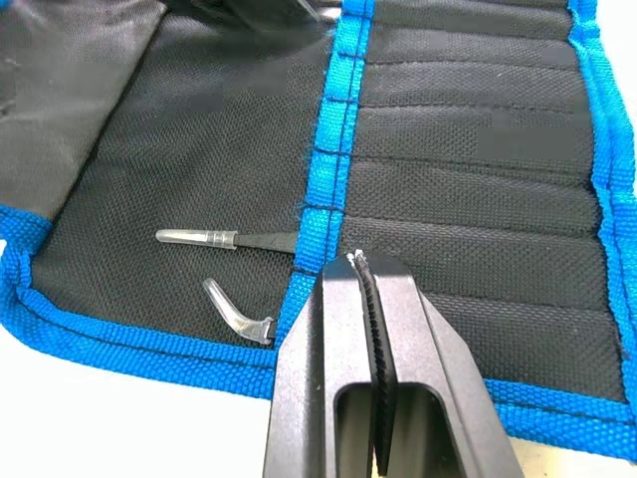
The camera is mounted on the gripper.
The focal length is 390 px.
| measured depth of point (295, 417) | 0.055 m |
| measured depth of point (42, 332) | 0.110 m |
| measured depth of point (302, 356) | 0.063 m |
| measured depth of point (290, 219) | 0.117 m |
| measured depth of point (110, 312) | 0.110 m |
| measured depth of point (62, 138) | 0.135 m |
